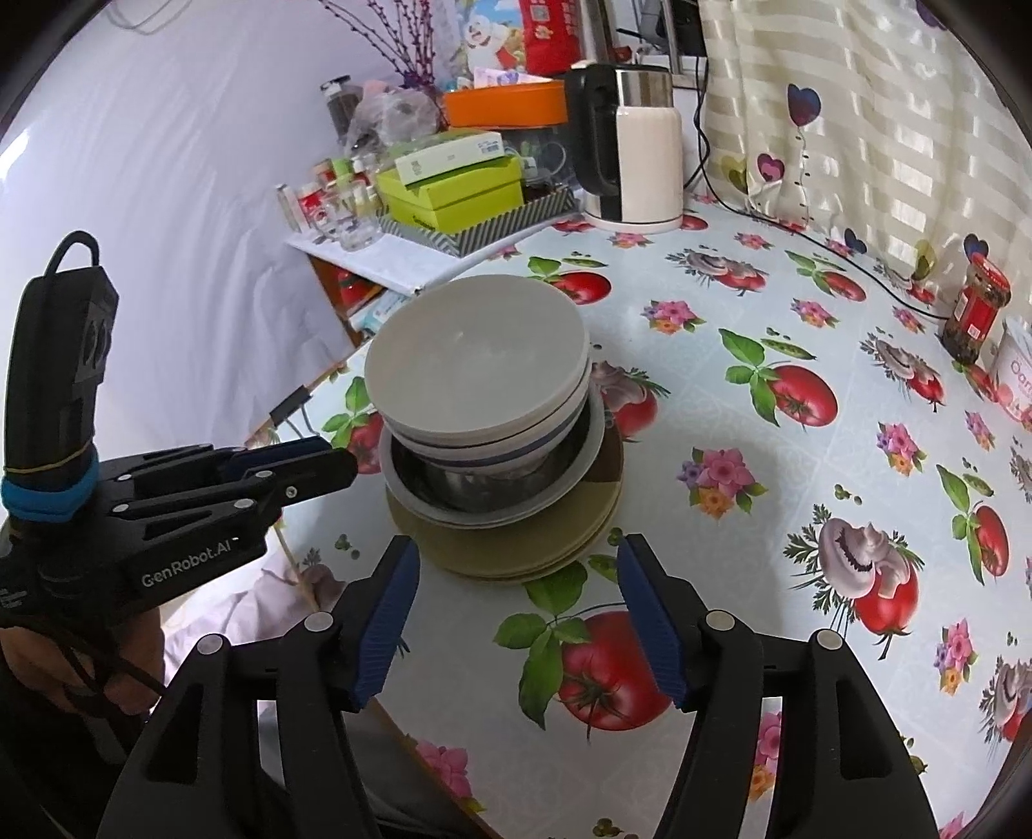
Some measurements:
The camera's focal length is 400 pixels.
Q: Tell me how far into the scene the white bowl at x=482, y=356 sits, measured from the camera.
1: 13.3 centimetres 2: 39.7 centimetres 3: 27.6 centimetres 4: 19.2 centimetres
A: 4: 19.2 centimetres
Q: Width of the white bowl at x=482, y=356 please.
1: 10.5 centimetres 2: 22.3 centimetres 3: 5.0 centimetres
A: 1: 10.5 centimetres
